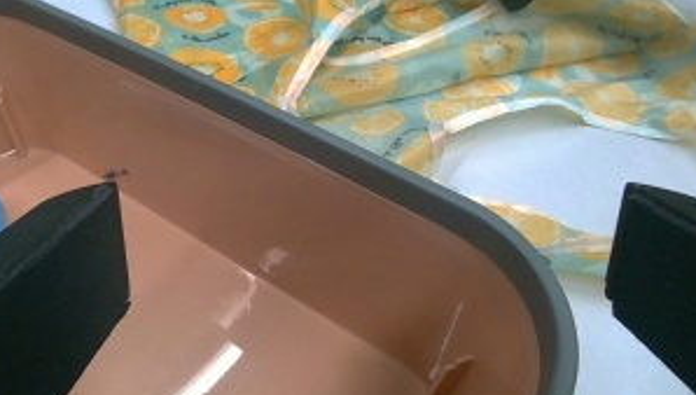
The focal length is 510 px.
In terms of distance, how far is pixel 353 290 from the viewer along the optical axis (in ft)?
0.637

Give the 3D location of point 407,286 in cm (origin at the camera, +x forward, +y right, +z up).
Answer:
(17.5, 2.0, -3.0)

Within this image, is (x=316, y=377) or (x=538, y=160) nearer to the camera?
(x=316, y=377)

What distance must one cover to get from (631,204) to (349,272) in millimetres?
117

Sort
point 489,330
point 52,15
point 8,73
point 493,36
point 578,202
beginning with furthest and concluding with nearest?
point 493,36 → point 578,202 → point 8,73 → point 52,15 → point 489,330

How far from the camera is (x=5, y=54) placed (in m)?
0.214

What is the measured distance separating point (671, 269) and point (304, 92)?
26.1 cm

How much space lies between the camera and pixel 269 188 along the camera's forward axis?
0.183 m

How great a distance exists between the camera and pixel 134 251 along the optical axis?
8.84 inches

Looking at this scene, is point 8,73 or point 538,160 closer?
point 8,73

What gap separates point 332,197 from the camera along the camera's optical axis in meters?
0.169

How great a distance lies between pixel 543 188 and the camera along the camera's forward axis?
280mm

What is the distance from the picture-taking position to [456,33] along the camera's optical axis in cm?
37.1

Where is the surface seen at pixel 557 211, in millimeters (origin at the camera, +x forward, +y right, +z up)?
(270, 108, -7)

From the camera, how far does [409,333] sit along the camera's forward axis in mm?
190

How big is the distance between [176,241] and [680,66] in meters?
0.356

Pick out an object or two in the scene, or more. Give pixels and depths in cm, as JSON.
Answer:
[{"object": "pink tray", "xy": [386, 171], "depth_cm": 15.2}]

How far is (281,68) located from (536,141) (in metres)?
0.164
